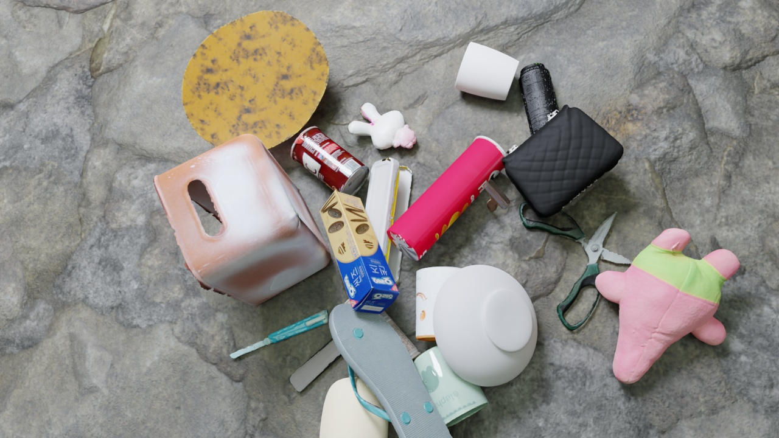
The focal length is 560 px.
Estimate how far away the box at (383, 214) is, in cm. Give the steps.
Opposite edges: (407, 167), (393, 276)
True size ~ 18.4 cm
Apparent size = sqrt((407 - 393)**2 + (276 - 167)**2) = 110 px
Depth = focal length * true size / apparent size = 560 * 18.4 / 110 = 93.7 cm
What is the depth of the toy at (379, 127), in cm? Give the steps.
Opposite edges: (360, 109), (416, 142)
True size ~ 11.3 cm
Apparent size = sqrt((416 - 360)**2 + (142 - 109)**2) = 65 px
Depth = focal length * true size / apparent size = 560 * 11.3 / 65 = 97.4 cm
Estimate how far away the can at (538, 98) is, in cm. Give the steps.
Opposite edges: (531, 63), (545, 124)
True size ~ 10.3 cm
Apparent size = sqrt((545 - 531)**2 + (124 - 63)**2) = 63 px
Depth = focal length * true size / apparent size = 560 * 10.3 / 63 = 91.6 cm
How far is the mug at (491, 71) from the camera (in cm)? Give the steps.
Opposite edges: (460, 63), (512, 82)
True size ~ 9.4 cm
Apparent size = sqrt((512 - 460)**2 + (82 - 63)**2) = 55 px
Depth = focal length * true size / apparent size = 560 * 9.4 / 55 = 95.7 cm
